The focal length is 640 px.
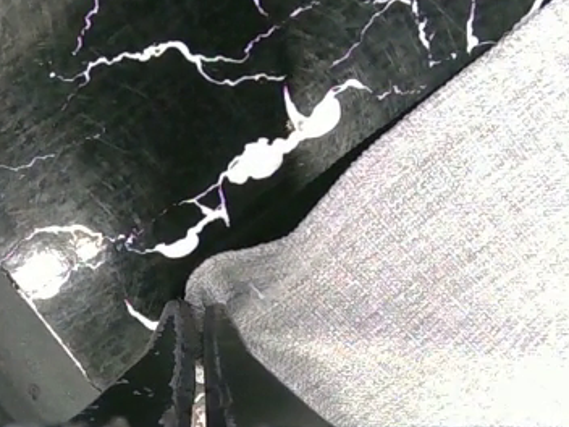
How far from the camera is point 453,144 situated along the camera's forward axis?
145 millimetres

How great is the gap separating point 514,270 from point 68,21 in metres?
0.12

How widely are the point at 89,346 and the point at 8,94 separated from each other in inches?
2.45

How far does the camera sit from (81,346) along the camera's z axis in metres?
0.15

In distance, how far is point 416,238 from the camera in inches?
5.94

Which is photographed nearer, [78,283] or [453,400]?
[78,283]

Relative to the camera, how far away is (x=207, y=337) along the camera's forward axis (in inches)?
4.68

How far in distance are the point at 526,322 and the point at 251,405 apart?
98 mm

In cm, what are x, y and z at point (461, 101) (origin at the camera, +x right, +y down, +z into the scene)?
(3.8, -2.4, 14.3)

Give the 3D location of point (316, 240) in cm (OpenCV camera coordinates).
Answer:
(0.7, 0.6, 14.7)

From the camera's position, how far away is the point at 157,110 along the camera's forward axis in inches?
5.30

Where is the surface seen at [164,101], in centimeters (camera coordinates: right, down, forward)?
(-2.6, -2.4, 13.4)

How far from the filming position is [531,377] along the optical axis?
0.17 m

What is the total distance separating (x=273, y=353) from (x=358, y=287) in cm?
2.6

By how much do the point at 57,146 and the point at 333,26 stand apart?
0.210 feet

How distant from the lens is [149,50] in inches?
5.15

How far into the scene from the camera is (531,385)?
0.549 feet

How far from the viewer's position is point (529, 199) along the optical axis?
0.15 meters

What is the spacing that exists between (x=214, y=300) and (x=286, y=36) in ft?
0.20

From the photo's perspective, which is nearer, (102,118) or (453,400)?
(102,118)

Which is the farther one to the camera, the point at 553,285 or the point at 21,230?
the point at 553,285
